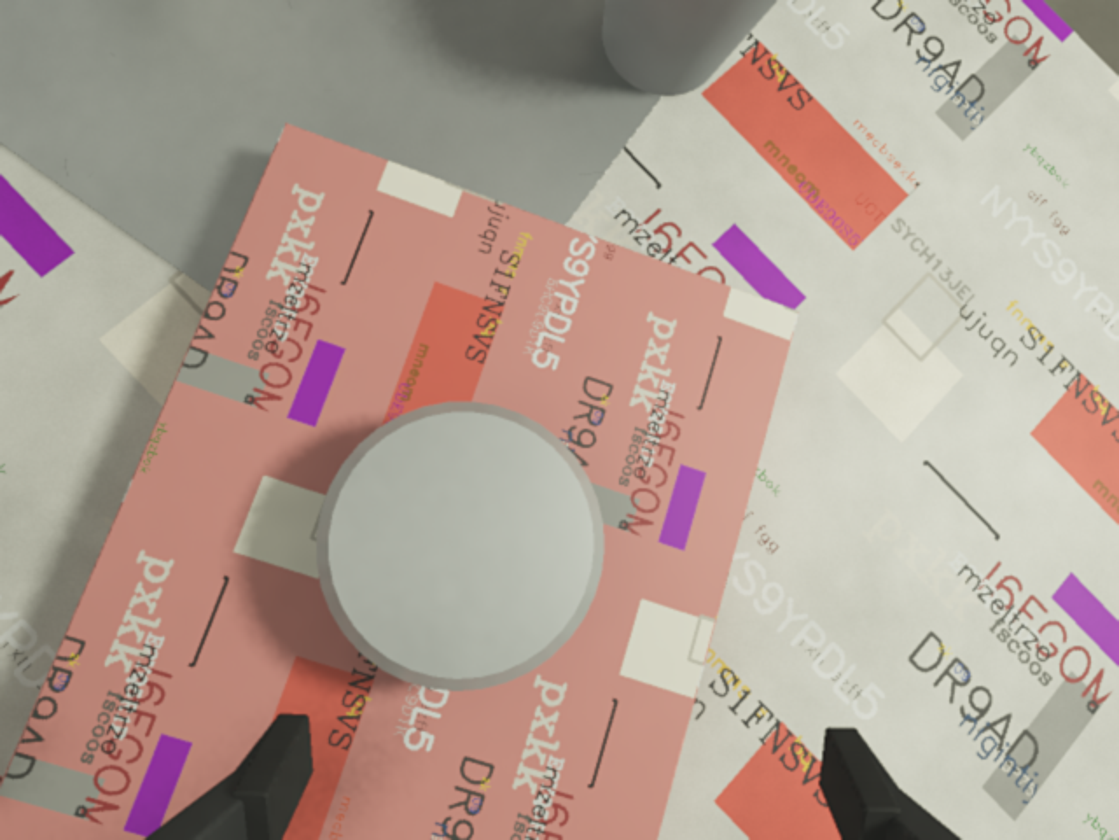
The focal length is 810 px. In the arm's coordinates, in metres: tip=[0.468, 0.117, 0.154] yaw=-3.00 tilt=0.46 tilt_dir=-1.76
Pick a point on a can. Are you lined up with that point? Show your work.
Can: pixel (460, 546)
Spot straight below the gripper: (515, 673)
Error right in the picture ~ -0.021 m
Error up in the picture ~ 0.040 m
Picture right, in the arm's axes = (cos(yaw), sin(yaw)) = (cos(-3.00), sin(-3.00)) = (-0.990, -0.141)
Picture up, in the arm's axes = (-sin(yaw), cos(yaw)) = (0.141, -0.990)
Move = error right * picture right + error up * picture up = -0.021 * (-0.990, -0.141) + 0.040 * (0.141, -0.990) = (0.026, -0.037) m
New position = tip + move = (0.468, 0.117) + (0.026, -0.037) = (0.494, 0.080) m
Distance to move = sqrt(0.026**2 + (-0.037)**2) = 0.045 m
Lined up (within 0.02 m)? 0.045 >= 0.02, so no
